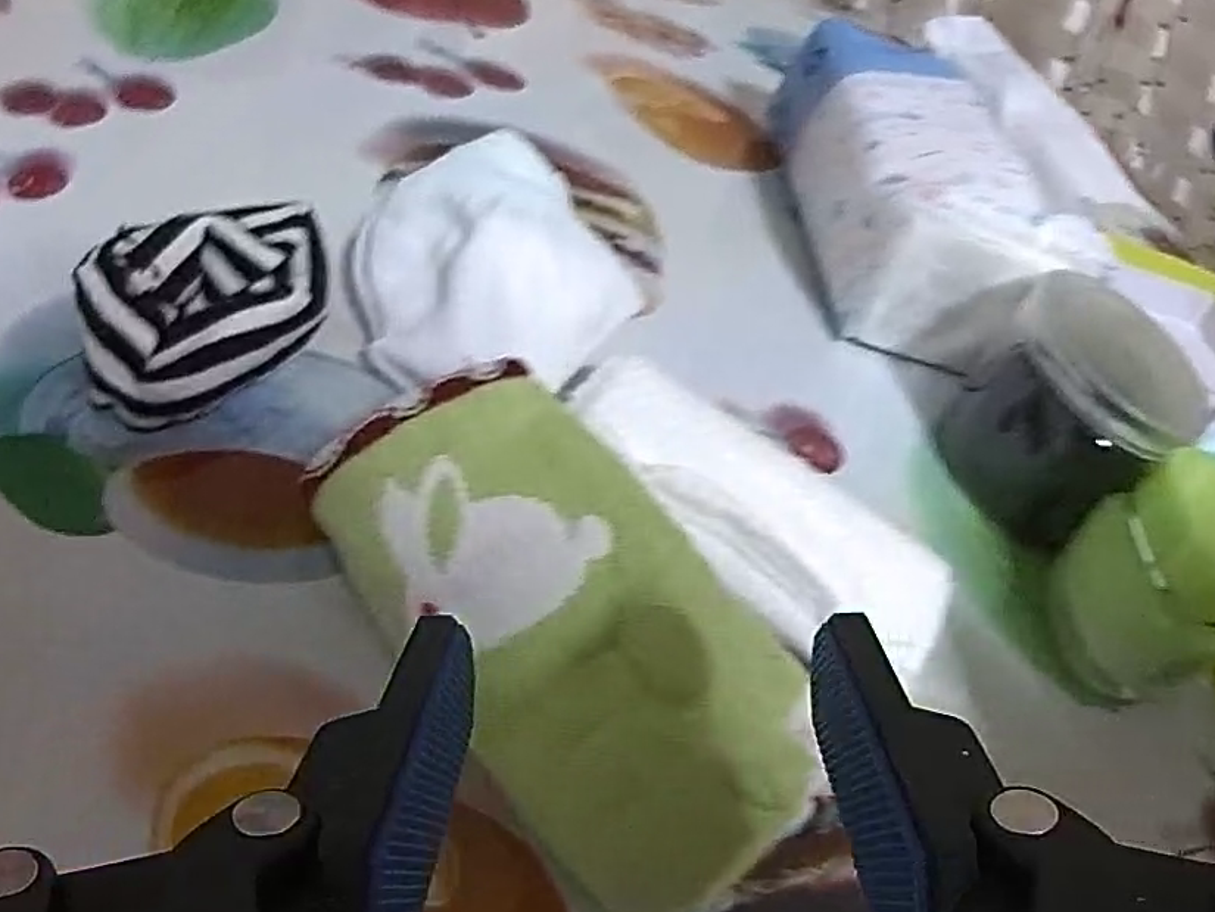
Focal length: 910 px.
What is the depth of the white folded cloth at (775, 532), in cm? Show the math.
Physical size ≈ 10.5 cm
Edges: (578, 387), (934, 650)
Size in the image = sqrt((934 - 578)^2 + (650 - 387)^2) = 443 px
Distance from the camera = focal length * physical size / size in the image = 910 * 10.5 / 443 = 21.6 cm
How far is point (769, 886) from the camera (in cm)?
16.4
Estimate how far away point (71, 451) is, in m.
0.174
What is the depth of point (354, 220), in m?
0.256
